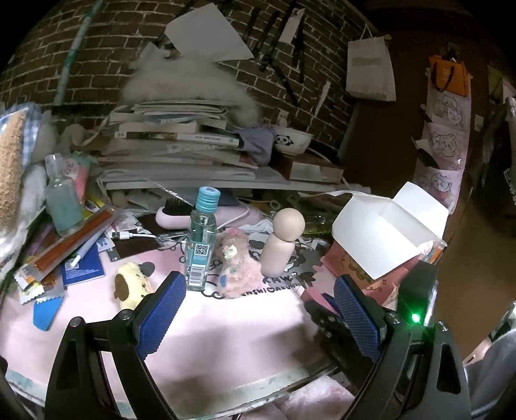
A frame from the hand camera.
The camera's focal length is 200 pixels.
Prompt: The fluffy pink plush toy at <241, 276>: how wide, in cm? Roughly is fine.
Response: approximately 4 centimetres

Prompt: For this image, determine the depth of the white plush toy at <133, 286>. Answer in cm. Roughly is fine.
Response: approximately 15 centimetres

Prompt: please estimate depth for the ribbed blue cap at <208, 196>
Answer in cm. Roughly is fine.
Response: approximately 18 centimetres

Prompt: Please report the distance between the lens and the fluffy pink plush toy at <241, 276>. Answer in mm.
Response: approximately 209 millimetres

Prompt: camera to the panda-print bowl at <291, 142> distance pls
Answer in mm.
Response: approximately 431 millimetres

